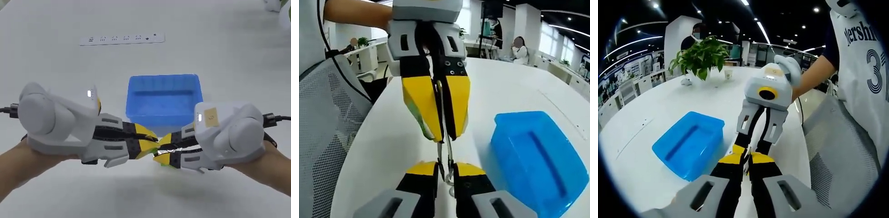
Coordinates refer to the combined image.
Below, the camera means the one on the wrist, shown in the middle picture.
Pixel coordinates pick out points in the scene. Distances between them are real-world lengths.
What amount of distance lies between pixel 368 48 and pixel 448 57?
345.7 cm

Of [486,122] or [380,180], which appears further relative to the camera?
[486,122]

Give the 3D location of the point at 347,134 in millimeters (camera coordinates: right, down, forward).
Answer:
(-204, 53, 192)

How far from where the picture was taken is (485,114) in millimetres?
250

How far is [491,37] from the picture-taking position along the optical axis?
5.099 ft

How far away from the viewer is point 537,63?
239.9 cm

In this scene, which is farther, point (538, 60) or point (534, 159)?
point (538, 60)

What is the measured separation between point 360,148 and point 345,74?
6.65 inches

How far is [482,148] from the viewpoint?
0.180 m

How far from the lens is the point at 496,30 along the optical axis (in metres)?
1.815

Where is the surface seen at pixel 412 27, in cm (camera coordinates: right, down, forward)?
(-3.4, -8.4, 10.3)

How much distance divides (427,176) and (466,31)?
3.876m

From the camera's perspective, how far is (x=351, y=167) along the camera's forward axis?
131 mm

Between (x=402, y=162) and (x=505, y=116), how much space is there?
0.164 metres

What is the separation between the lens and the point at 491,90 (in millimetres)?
346

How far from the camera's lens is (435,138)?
0.259 feet

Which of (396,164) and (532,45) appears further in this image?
(532,45)
